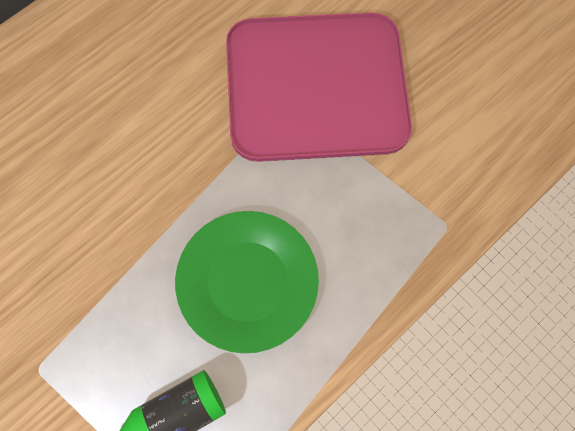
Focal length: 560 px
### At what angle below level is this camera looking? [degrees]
74 deg

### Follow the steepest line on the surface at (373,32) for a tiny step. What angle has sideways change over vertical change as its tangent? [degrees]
90 deg

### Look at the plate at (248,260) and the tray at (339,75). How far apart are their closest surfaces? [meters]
0.077 m

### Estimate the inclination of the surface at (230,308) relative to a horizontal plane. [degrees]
0 deg

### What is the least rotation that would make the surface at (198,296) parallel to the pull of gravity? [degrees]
69 deg

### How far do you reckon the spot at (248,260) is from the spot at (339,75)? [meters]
0.300 m

